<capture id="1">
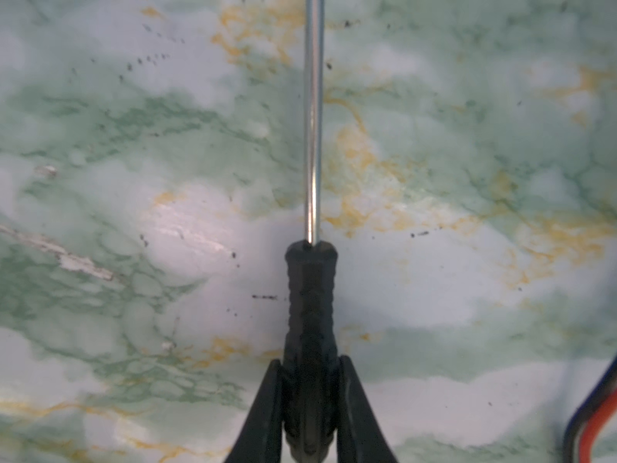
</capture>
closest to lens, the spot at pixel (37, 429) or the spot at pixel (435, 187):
the spot at pixel (435, 187)
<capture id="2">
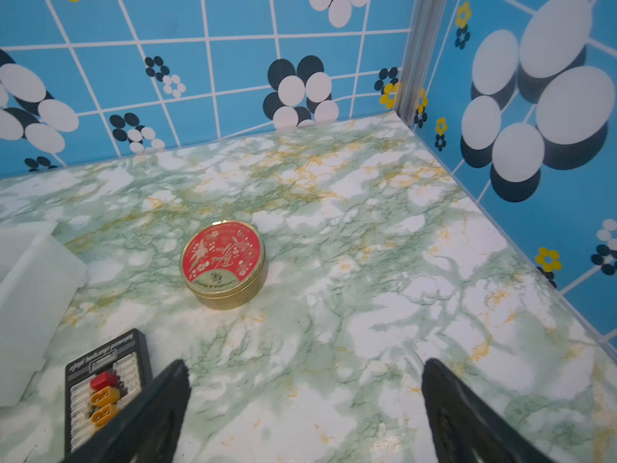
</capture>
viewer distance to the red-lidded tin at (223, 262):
293 millimeters
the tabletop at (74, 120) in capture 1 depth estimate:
79 millimeters
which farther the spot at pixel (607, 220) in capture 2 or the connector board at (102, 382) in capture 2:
the spot at pixel (607, 220) in capture 2
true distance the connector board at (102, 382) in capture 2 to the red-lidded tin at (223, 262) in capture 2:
146 millimeters
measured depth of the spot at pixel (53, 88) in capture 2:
415 millimeters
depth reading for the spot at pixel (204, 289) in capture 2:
273 millimeters
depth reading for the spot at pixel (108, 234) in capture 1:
89 millimeters
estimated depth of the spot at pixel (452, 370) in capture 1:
109 millimeters
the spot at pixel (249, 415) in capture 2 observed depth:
240 millimeters
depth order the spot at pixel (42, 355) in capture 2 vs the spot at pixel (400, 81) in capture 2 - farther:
the spot at pixel (400, 81) in capture 2
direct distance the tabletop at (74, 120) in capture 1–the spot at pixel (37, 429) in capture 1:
125 millimeters
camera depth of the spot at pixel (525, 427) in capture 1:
119 millimeters
